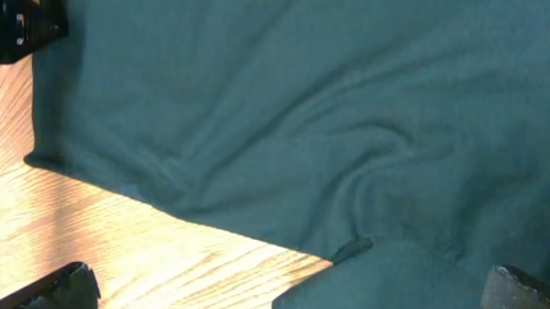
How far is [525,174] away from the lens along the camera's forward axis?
0.24 meters

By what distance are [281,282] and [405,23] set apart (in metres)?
0.22

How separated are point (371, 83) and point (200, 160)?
16.3cm

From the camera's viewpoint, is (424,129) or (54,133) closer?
(424,129)

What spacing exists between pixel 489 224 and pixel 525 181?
0.03 meters

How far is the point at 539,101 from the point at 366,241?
143 millimetres

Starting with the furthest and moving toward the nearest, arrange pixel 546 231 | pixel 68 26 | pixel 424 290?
pixel 68 26 → pixel 424 290 → pixel 546 231

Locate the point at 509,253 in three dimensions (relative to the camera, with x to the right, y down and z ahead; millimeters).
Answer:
(146, 61, 253)

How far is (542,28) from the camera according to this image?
0.742 ft

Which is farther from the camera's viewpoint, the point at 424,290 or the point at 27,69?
the point at 27,69

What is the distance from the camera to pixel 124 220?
1.402 ft

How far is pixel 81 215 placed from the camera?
0.46 metres

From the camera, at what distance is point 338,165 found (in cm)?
30.0

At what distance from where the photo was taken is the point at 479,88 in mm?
248

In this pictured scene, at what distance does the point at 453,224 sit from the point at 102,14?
0.36 m

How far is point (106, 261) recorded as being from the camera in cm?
45.0

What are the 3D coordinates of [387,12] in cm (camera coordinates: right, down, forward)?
(7.5, -9.5, 26.9)

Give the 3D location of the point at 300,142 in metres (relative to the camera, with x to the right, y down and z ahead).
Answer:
(0.020, -0.009, 0.314)

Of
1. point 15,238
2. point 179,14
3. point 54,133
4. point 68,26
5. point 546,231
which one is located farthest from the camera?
point 15,238

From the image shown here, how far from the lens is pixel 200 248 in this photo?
38.1cm

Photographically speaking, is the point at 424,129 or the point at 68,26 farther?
the point at 68,26

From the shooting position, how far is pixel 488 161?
0.822 feet

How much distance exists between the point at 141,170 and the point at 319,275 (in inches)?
7.74
